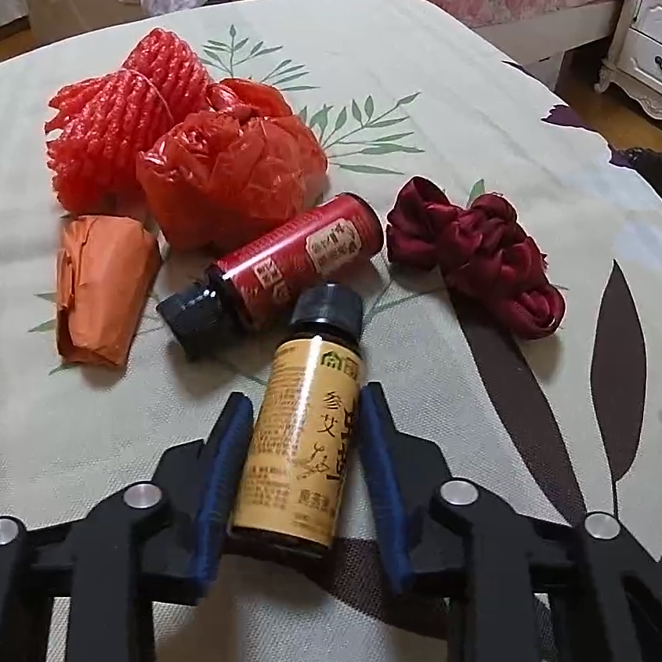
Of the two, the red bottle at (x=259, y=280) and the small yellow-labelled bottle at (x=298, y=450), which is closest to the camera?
The small yellow-labelled bottle.
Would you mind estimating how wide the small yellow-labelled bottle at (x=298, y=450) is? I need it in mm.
21 mm.
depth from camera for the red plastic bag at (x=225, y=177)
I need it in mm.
137 mm.
